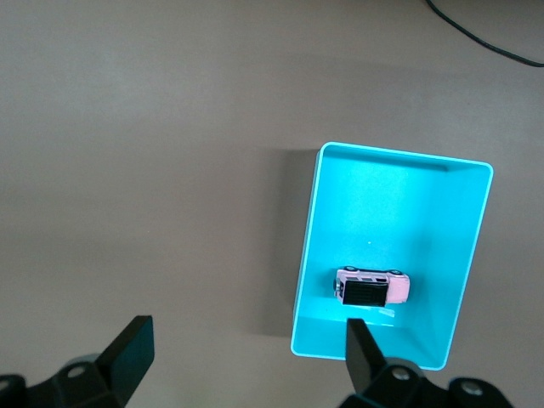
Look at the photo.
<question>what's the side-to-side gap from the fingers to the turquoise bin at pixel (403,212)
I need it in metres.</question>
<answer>Roughly 0.224 m right for the turquoise bin at pixel (403,212).</answer>
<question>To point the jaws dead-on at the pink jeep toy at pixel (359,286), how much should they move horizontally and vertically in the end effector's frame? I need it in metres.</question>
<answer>The alignment correction needed for the pink jeep toy at pixel (359,286) in the gripper frame is 0.147 m right and 0.106 m down.</answer>
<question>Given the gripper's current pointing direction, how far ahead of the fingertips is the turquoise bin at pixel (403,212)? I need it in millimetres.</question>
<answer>Approximately 371 mm.</answer>
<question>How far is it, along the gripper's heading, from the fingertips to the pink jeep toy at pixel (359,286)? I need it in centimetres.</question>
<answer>33.3 cm or so.</answer>
